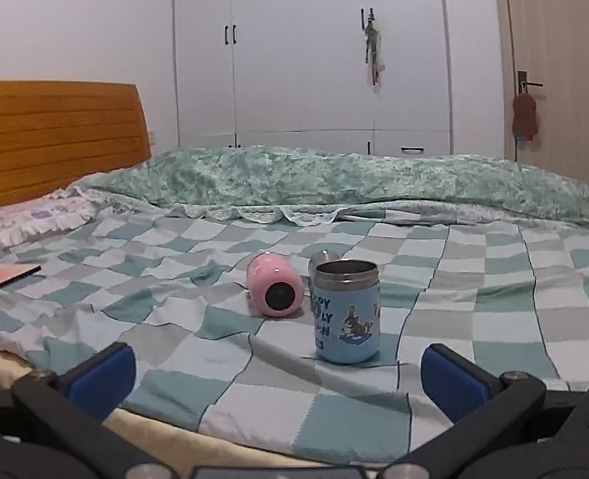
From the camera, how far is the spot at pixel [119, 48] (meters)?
Depth: 2.183 m.
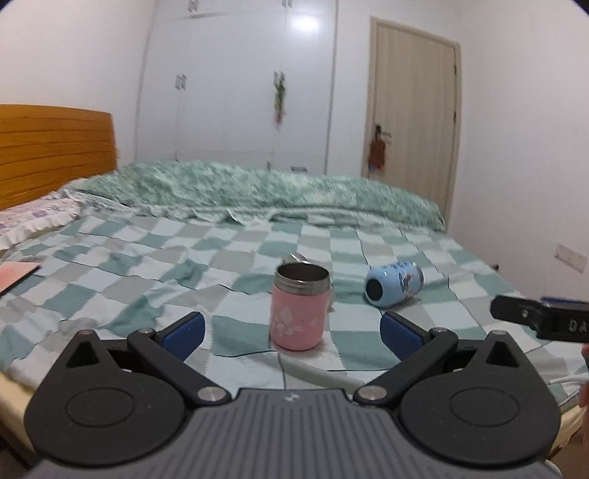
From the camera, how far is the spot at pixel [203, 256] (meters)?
Depth: 0.657 m.
